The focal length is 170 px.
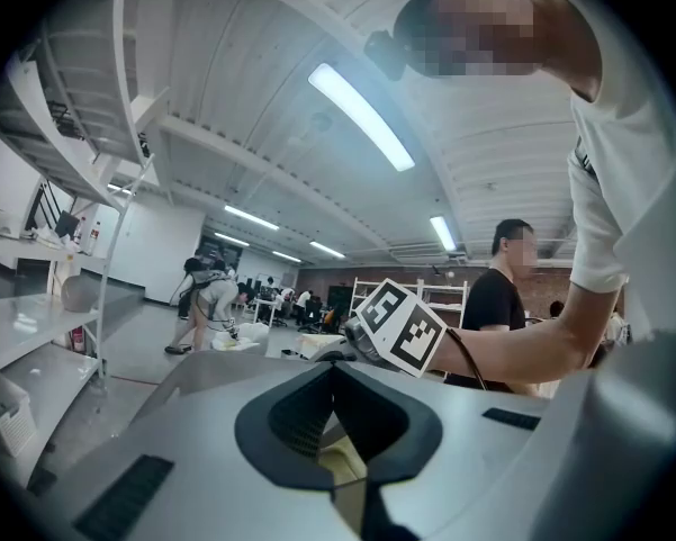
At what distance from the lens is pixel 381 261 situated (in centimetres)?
505.9

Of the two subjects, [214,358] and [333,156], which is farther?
[333,156]

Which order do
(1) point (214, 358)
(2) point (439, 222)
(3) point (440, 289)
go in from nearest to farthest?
(1) point (214, 358)
(2) point (439, 222)
(3) point (440, 289)

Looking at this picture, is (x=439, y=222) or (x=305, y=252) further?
(x=305, y=252)

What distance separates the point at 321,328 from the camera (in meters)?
5.221

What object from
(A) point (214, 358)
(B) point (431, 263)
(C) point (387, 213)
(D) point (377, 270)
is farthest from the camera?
(D) point (377, 270)

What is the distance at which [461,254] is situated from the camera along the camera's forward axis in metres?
3.555

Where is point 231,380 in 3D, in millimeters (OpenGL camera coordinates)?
(-200, -206, -251)

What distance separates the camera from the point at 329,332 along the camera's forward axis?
4973 millimetres

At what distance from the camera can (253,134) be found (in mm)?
1785

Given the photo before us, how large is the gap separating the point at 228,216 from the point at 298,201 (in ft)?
8.721

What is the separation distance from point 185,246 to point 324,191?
442.9 cm

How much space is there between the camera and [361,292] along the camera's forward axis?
512.5cm

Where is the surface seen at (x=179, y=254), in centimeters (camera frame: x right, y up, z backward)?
(-460.7, 50.8, -385.3)

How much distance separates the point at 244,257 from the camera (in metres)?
4.837

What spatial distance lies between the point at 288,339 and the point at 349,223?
308.8cm

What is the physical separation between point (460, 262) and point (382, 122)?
378.1cm

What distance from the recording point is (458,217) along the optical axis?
2358mm

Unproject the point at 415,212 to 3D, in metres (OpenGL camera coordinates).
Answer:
(1.422, 1.079, -2.907)

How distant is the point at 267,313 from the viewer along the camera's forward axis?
5.056 meters

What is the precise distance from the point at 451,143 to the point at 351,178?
1.449 meters

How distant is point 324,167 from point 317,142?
0.445 m

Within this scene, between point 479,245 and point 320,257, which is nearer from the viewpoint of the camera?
point 479,245
